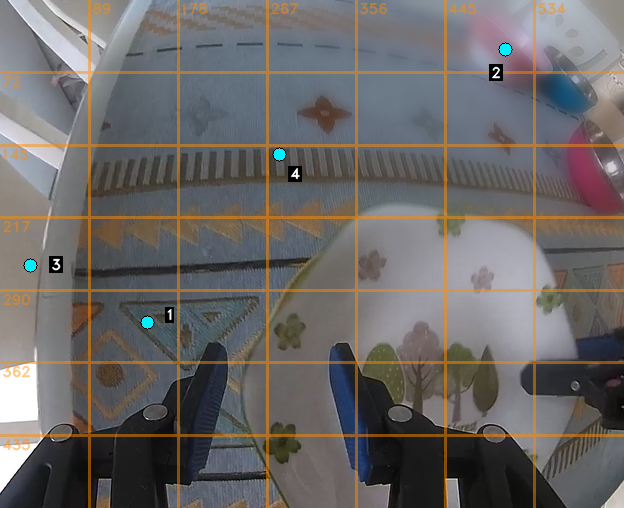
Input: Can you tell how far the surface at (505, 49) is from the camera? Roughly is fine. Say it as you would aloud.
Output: Eleven inches.
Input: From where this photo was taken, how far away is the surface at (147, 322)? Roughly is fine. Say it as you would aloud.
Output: Seven inches.
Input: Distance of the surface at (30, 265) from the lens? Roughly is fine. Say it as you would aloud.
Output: Ten inches.
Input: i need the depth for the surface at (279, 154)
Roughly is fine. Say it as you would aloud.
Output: Nine inches.
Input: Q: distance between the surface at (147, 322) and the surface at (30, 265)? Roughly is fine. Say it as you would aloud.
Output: Eight inches.
